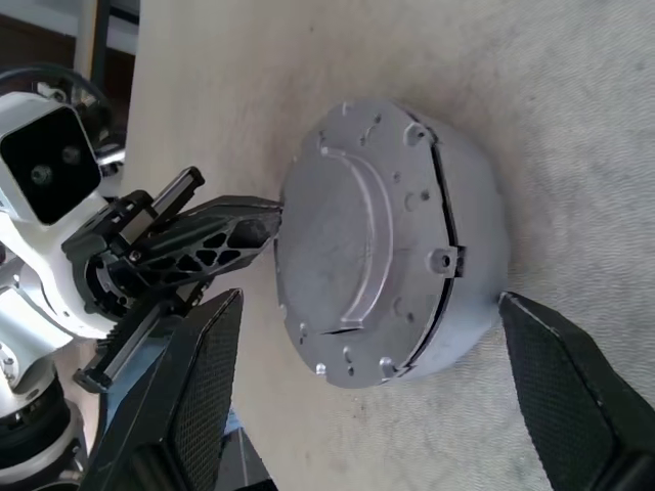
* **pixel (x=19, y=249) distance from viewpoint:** 16.3 centimeters.
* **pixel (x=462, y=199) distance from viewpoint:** 10.6 centimeters.
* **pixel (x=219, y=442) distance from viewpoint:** 7.9 centimeters.
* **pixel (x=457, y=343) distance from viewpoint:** 11.3 centimeters.
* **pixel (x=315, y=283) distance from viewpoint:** 14.1 centimeters.
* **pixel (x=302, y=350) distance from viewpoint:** 15.2 centimeters.
